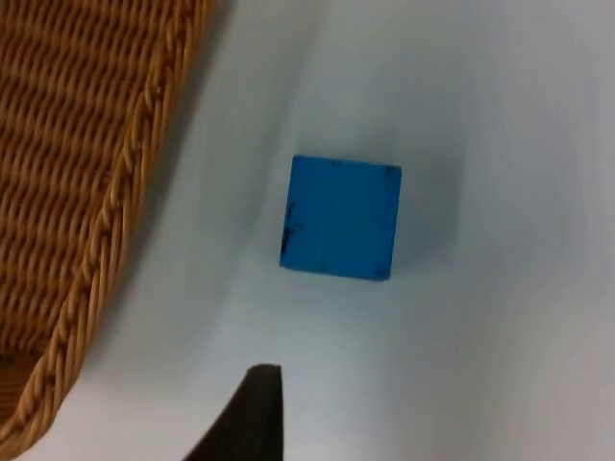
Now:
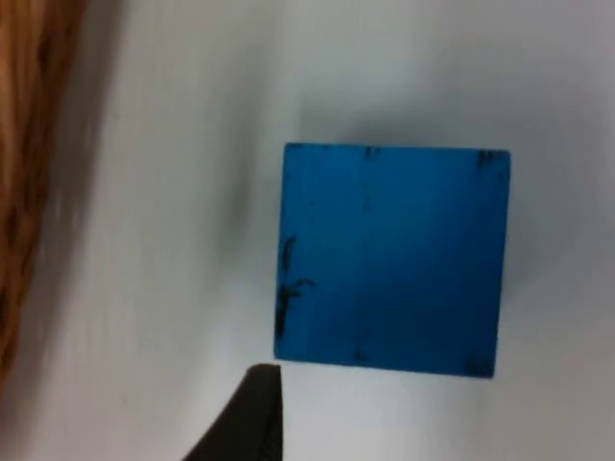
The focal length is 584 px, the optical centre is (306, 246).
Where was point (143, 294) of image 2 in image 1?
[194, 249]
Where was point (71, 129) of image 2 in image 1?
[162, 150]
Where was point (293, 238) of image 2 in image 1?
[294, 203]
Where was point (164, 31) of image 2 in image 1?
[224, 100]
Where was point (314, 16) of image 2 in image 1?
[309, 100]
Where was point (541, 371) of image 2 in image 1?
[424, 306]
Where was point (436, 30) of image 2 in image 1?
[376, 114]
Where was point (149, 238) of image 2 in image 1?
[201, 216]
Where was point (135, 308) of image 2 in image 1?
[188, 258]
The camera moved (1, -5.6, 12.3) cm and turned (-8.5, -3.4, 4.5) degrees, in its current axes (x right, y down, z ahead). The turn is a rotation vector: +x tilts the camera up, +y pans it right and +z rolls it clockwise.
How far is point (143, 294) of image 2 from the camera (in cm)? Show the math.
Match in image 1: (194, 249)
Lens distortion: small
With the camera's turn undone = (194, 249) rotated by (8.5, 3.4, -4.5) degrees = (226, 170)
Disparity in y = 170 - 294 = -124 px
Pixels from centre = 170 - 246 = -76 px
Depth = (focal length × move down - pixels from centre × move ahead) / disparity = (584 × (-5.6) - (-76) × 12.3) / (-124) = (-3270.4 - (-934.8)) / (-124) = -2335.6 / (-124) = 18.8 cm
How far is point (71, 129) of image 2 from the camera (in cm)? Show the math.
Match in image 1: (162, 150)
Lens distortion: small
With the camera's turn undone = (162, 150) rotated by (8.5, 3.4, -4.5) degrees = (183, 71)
Disparity in x = 183 - 71 = 112 px
Pixels from centre = 183 - 306 = -123 px
Depth = (focal length × move right - pixels from centre × move ahead) / disparity = (584 × 1 - (-123) × 12.3) / 112 = (584 - (-1512.9)) / 112 = 2096.9 / 112 = 18.7 cm
